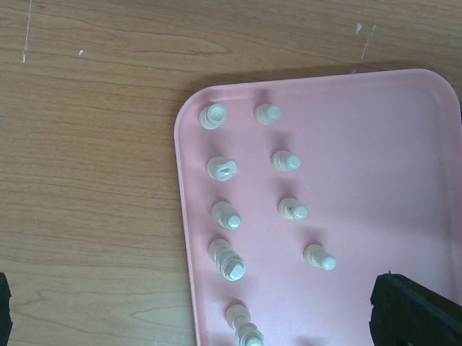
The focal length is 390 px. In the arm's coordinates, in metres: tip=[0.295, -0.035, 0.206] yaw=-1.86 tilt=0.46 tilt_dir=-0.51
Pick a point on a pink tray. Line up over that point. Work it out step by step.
Pink tray: pixel (375, 137)
Spot straight below the gripper: (162, 208)
Error right in the picture ≈ 0.165 m
Error up in the picture ≈ 0.053 m
Picture right, in the arm's axes = (cos(yaw), sin(yaw)) = (cos(-1.86), sin(-1.86)) = (-0.285, -0.958)
Picture up, in the arm's axes = (-sin(yaw), cos(yaw)) = (0.958, -0.285)
Move = error right * picture right + error up * picture up = 0.165 * (-0.285, -0.958) + 0.053 * (0.958, -0.285) = (0.004, -0.173) m
Target = tip + move = (0.295, -0.035) + (0.004, -0.173) = (0.299, -0.208) m
Distance to move = sqrt(0.004^2 + (-0.173)^2) = 0.173 m
Lined up before the move (within 0.02 m)? 0.173 >= 0.02, so no
